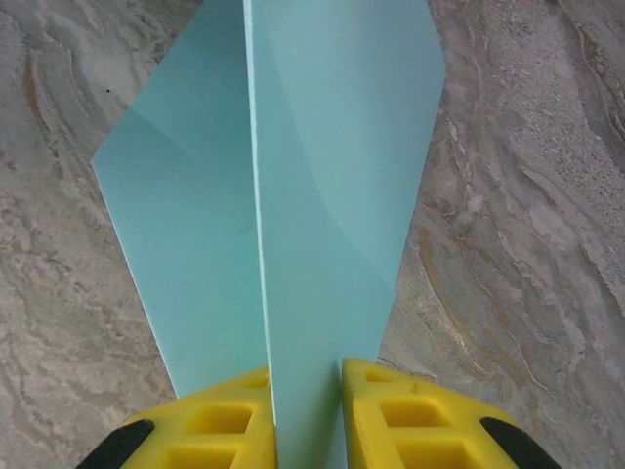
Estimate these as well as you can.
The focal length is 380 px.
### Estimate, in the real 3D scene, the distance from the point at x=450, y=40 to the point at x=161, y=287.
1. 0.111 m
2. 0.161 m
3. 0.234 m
2

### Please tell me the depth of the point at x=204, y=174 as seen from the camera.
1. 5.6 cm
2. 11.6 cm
2

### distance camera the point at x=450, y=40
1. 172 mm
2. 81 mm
1

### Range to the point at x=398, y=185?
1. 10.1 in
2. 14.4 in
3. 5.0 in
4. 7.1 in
3

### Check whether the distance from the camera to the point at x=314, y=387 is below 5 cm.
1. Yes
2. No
2

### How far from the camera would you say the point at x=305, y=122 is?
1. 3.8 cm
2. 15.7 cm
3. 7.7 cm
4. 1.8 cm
3

